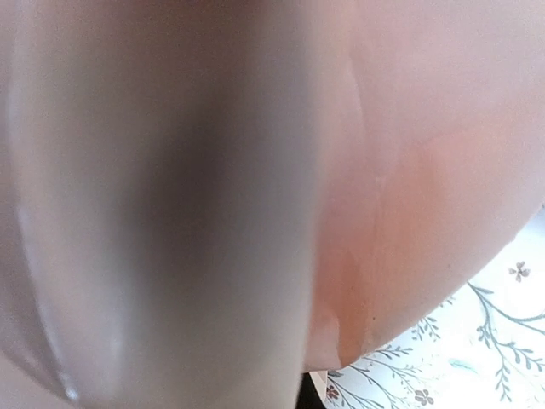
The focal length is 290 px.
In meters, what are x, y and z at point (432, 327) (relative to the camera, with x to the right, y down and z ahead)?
(0.091, 0.072, 0.140)

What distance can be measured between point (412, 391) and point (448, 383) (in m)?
0.028

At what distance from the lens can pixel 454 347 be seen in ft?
0.420

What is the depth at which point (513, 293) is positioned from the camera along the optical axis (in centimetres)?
10.4

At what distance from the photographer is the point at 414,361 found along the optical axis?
148 mm

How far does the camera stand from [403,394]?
0.153 m

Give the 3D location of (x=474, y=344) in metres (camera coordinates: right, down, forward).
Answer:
(0.108, 0.076, 0.118)

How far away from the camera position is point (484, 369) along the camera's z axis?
112 millimetres

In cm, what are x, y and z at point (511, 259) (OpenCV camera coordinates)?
(11.3, 2.7, 10.5)

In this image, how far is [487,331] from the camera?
11.3cm

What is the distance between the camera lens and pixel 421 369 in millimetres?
143

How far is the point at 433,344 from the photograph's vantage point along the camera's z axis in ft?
0.454

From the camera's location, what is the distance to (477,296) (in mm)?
119
